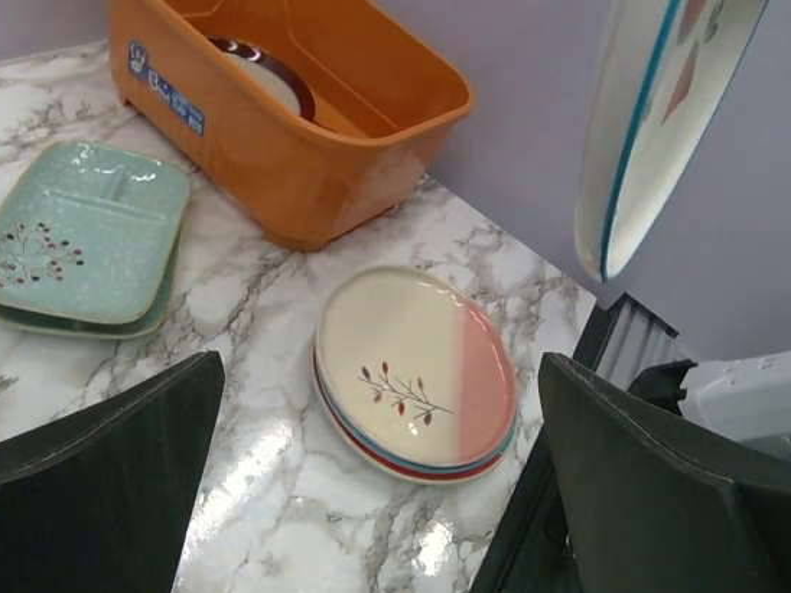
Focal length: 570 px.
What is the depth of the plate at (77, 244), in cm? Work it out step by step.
Actual span ≈ 13.8 cm
Edges: (1, 207), (166, 262)
Span in pixels = √((166 − 1)² + (262 − 207)²) = 174 px
Distance from the camera = focal length × actual span ÷ span in pixels = 570 × 13.8 ÷ 174 = 45.2 cm
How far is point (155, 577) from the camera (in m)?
0.11
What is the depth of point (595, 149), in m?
0.14
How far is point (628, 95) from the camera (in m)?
0.13
